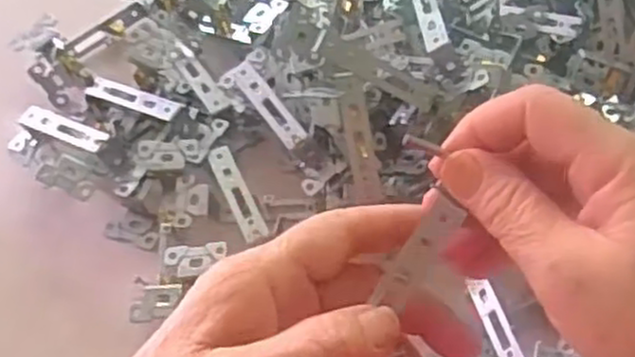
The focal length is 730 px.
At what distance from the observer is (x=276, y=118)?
1.434 feet

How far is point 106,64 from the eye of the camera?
542mm

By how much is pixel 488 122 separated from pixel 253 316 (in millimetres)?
109

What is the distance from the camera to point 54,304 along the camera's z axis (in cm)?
45.5

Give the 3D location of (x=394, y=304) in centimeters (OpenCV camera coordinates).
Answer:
(3.0, 4.8, 27.8)

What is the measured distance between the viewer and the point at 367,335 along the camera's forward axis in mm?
264

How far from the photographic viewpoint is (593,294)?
221 mm

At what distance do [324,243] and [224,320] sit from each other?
48mm

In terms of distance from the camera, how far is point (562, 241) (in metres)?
0.234

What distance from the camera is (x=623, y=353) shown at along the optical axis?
218 millimetres

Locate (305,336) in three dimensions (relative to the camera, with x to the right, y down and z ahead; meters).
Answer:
(-0.003, 0.054, 0.254)

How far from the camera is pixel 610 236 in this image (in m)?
0.228

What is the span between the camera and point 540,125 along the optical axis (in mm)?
252

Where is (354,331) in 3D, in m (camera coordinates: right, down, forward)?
(0.014, 0.054, 0.259)

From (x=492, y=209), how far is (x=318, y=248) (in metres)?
0.068
